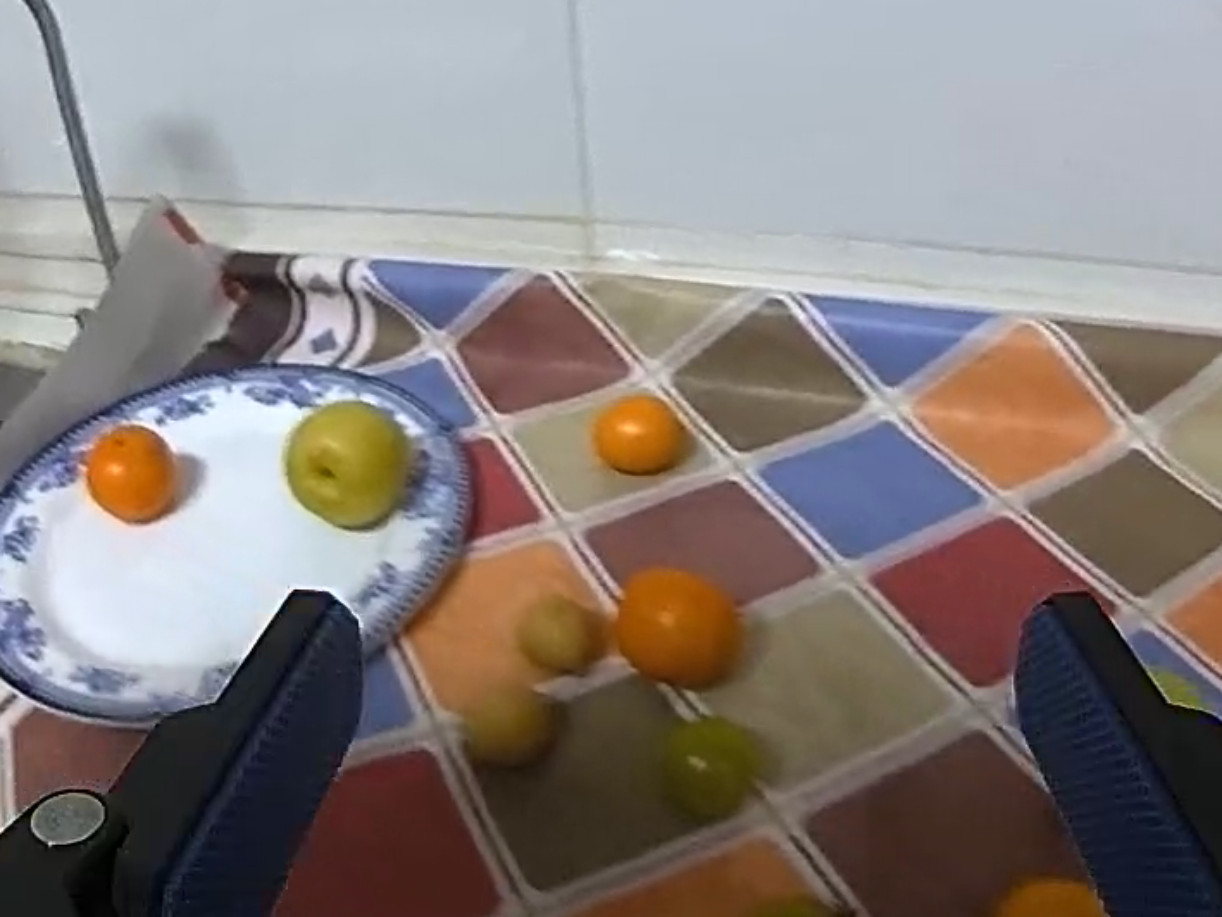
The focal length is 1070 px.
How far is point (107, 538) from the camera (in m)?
0.39
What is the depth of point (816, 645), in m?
0.34
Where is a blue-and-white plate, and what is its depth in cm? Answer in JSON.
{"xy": [114, 621], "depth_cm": 35.0}
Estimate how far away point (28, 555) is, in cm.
37.3
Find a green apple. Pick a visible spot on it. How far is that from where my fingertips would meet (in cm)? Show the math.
Where the fingertips would meet: at (697, 603), depth ≈ 12.9 cm
Green apple: at (343, 459), depth ≈ 38.0 cm
Ahead = object depth - fingertip depth = 38.0 - 12.9 = 25.1 cm
Right of the fingertips ≈ -13.0 cm
Down from the fingertips ≈ 1.9 cm
Distance = √(ahead² + right² + down²) = √(25.1² + (-13.0)² + 1.9²) = 28.3 cm
